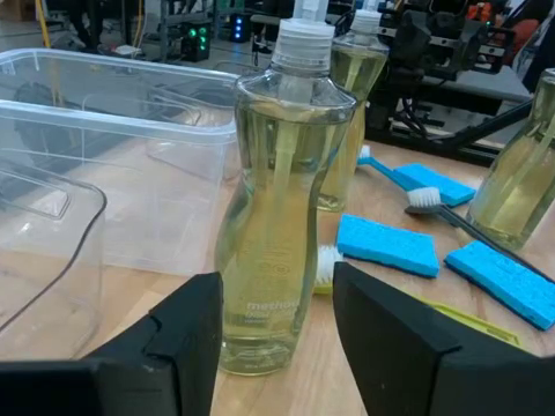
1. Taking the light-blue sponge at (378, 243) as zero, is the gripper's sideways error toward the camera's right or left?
left
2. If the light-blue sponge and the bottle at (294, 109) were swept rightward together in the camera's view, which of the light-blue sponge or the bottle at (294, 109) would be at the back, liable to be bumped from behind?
the bottle
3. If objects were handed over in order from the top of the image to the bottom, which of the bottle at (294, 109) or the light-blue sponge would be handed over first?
the bottle
